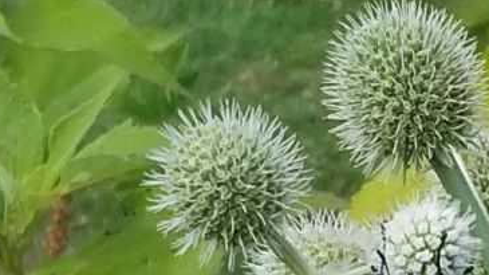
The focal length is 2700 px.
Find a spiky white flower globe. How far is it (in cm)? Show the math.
Location: (403, 85)
Edge pixels: (393, 168), (413, 2)
Apparent size = sqrt((413 - 393)^2 + (168 - 2)^2) = 167 px
Real size: about 2.7 cm
Distance from the camera = focal length * real size / apparent size = 2700 * 2.7 / 167 = 43.7 cm
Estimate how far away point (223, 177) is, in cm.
42.7
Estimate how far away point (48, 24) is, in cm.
63.3
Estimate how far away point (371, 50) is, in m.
0.45
